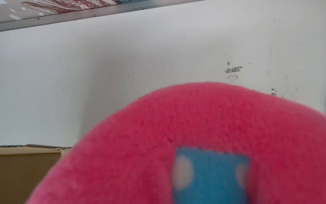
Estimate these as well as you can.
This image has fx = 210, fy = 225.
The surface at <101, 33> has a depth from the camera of forty-eight centimetres.
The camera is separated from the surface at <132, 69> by forty-four centimetres.
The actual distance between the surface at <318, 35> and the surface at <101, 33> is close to forty-three centimetres.
